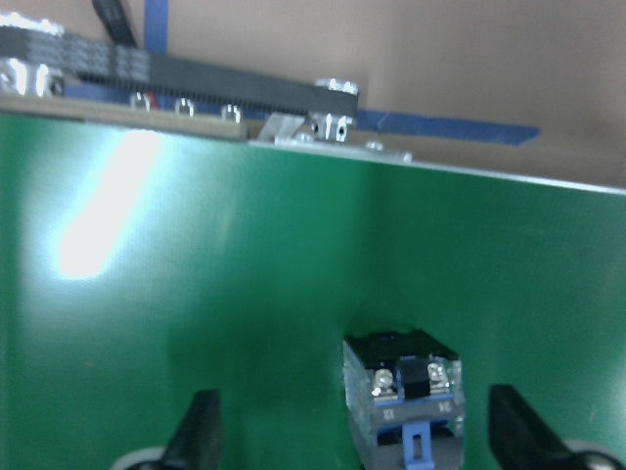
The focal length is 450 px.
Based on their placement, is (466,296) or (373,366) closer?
(373,366)

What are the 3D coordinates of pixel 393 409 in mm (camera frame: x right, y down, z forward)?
(23, 50, 132)

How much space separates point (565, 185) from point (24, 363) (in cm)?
19.1

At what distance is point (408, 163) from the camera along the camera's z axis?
151mm

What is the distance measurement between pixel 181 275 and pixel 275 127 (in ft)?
0.27

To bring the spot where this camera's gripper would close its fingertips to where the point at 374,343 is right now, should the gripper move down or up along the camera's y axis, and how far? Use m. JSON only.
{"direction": "up", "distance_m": 0.022}

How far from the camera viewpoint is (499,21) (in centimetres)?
22.0

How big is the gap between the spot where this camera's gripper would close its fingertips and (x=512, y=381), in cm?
6.1

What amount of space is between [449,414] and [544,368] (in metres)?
0.06

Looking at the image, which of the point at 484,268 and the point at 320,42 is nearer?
the point at 484,268

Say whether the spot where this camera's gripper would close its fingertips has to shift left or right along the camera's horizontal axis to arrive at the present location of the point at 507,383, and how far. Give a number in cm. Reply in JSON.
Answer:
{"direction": "right", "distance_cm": 5.9}

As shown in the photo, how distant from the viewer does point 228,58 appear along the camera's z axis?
0.21m

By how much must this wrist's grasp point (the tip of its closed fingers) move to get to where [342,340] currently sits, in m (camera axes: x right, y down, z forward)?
(-0.003, -0.022, -0.003)

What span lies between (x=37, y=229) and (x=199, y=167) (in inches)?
2.09

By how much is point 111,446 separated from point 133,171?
93mm

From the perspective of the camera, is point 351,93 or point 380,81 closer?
point 351,93

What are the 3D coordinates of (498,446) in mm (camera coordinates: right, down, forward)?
(56, 64, 138)

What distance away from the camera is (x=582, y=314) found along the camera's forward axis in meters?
0.17

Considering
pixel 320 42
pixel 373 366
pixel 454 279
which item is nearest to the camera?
pixel 373 366

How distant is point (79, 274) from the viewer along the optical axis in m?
0.14

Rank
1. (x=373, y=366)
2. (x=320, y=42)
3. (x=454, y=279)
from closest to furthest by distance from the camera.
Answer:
(x=373, y=366) → (x=454, y=279) → (x=320, y=42)

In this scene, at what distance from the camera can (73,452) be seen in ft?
0.50

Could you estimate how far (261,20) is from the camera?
206 mm

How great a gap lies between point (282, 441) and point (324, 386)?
2.5cm

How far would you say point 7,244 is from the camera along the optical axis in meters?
0.14

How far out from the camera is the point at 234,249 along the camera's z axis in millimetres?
148

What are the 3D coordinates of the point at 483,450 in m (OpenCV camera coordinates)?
(0.064, 0.081, 0.171)
